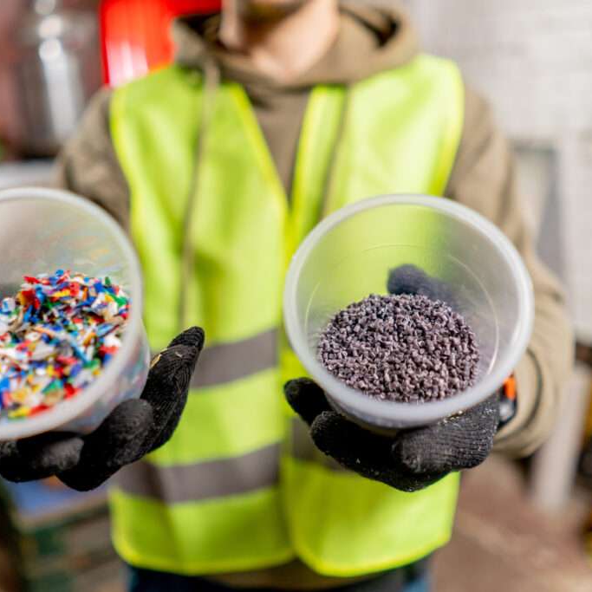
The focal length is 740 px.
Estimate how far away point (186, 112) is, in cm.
88.4
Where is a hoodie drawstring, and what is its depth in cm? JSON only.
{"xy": [195, 187], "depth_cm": 85.5}
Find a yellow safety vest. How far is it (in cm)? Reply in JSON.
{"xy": [238, 301], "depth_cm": 84.0}
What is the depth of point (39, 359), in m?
0.597
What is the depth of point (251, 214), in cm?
83.2
